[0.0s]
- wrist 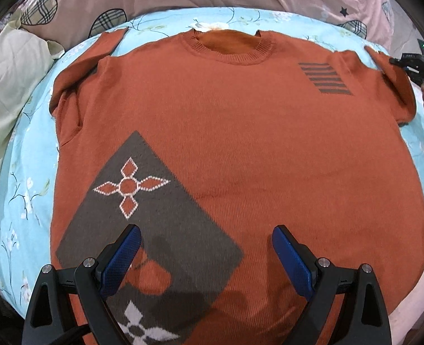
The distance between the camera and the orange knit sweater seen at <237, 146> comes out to 16cm.
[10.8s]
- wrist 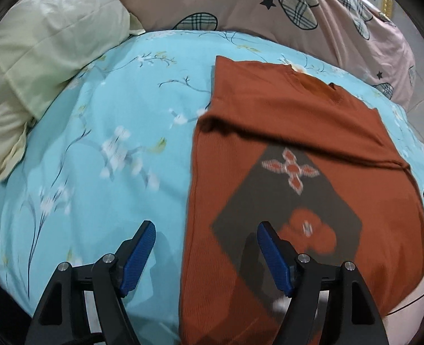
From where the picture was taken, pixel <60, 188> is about 13cm away.
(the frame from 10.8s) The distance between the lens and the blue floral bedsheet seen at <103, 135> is 17cm.
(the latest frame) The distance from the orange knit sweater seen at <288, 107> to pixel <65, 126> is 32cm.
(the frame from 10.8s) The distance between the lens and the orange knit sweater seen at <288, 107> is 22cm.
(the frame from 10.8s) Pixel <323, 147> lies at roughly 19cm from the camera.
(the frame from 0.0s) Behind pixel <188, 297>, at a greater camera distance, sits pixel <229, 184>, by 4cm.
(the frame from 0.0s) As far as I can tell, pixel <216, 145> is 16cm from the camera.
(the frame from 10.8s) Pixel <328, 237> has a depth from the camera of 12cm.
